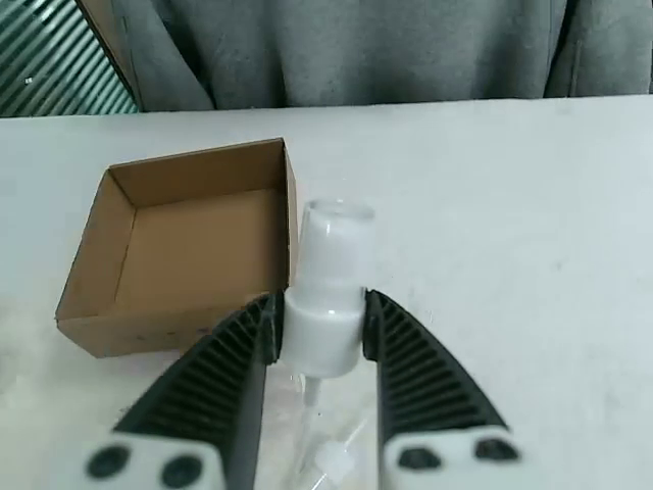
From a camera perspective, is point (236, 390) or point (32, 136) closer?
point (236, 390)

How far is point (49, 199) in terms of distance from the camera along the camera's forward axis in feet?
1.610

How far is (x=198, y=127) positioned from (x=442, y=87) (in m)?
0.288

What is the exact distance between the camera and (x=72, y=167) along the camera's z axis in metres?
0.522

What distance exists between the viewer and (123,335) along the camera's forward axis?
33.4 centimetres

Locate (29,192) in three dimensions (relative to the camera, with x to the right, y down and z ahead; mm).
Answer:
(-333, -58, 499)

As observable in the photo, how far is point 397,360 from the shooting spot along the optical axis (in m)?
0.107

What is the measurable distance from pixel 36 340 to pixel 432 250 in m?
0.342

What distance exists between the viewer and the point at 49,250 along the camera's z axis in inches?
17.52

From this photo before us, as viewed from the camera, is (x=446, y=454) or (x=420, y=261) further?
(x=420, y=261)

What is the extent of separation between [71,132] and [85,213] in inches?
6.13

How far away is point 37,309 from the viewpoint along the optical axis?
0.404 m

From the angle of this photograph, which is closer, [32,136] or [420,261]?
[420,261]

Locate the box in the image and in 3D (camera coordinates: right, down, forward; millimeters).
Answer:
[153, 328], at (-130, 59, 327)

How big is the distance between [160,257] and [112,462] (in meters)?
0.372

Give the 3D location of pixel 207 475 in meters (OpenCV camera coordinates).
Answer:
(-0.020, 0.036, 0.073)

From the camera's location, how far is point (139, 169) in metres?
0.420

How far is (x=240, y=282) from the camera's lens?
390 millimetres
